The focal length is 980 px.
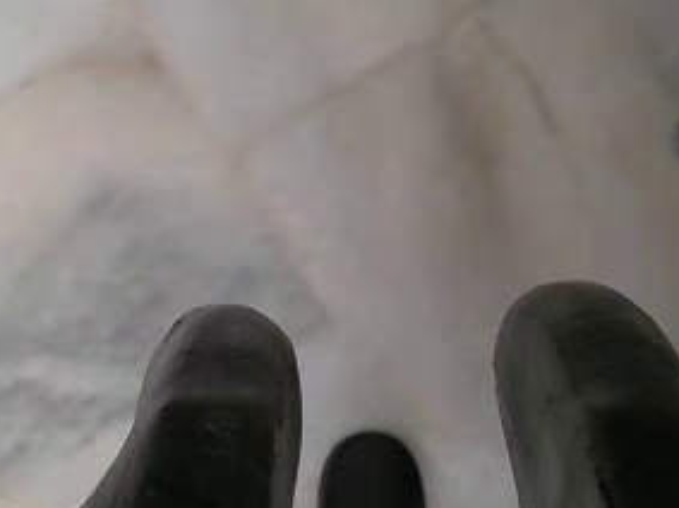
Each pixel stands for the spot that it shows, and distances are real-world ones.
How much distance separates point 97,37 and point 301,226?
0.190 metres

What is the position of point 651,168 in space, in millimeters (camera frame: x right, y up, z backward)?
(217, 59, -681)

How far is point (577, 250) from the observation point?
670mm

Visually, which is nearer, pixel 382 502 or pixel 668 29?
pixel 382 502

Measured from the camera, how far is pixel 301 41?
2.223 feet

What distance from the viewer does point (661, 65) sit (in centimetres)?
69.2

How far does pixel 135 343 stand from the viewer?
0.647 m

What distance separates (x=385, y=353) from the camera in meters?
0.654

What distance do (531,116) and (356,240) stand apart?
15.0cm

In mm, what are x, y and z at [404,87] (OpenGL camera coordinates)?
(45, 114, -678)

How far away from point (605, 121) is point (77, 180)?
1.197 feet

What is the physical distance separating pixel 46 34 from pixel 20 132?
0.229 ft

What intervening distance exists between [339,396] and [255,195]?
147 millimetres

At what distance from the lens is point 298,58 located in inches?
26.61

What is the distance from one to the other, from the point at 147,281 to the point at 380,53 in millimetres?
223

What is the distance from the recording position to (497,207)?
0.671 metres

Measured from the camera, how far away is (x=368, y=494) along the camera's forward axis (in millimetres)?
628

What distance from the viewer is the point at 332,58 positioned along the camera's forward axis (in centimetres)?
67.7

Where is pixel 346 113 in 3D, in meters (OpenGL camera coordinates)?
(0.005, 0.095, -0.673)
